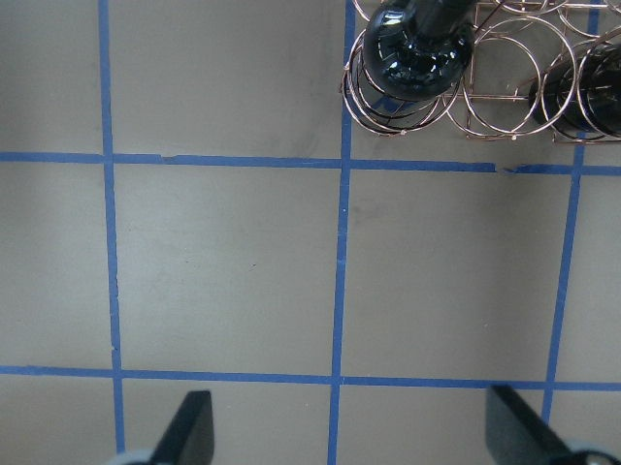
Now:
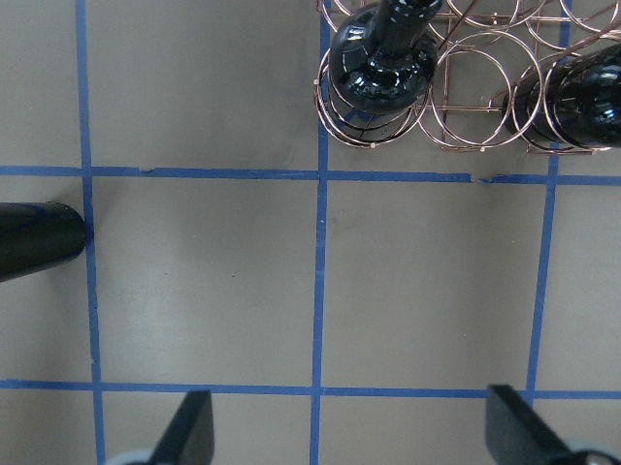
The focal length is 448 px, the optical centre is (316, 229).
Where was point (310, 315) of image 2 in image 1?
[331, 304]
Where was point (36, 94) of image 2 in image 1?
[58, 80]
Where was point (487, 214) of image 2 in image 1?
[511, 204]
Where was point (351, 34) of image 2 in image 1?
[387, 19]
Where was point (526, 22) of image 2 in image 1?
[557, 9]
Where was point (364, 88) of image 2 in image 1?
[399, 73]
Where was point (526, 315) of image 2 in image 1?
[548, 306]
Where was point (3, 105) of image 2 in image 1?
[25, 90]
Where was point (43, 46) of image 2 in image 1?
[65, 31]
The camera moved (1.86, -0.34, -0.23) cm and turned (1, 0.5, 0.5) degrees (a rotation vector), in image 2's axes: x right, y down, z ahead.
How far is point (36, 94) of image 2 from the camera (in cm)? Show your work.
In image 1: (58, 80)
Lens distortion: small
Without the rotation = (58, 80) rotated by (-1, -0.5, -0.5) degrees = (53, 90)
Shift in x = 53 - 36 = 17 px
Pixels from centre = 53 - 316 = -263 px
Depth = (focal length × move right - pixels from centre × move ahead) / shift = (448 × 1.86 - (-263) × (-0.23)) / 17 = (833.28 - 60.49) / 17 = 772.79 / 17 = 45.5 cm
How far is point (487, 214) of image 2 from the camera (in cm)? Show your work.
In image 1: (511, 204)
Lens distortion: small
Without the rotation = (511, 204) rotated by (-1, -0.5, -0.5) degrees = (506, 210)
Shift in x = 506 - 487 = 19 px
Pixels from centre = 506 - 316 = 190 px
Depth = (focal length × move right - pixels from centre × move ahead) / shift = (448 × 1.86 - 190 × (-0.23)) / 19 = (833.28 - (-43.7)) / 19 = 876.98 / 19 = 46.2 cm
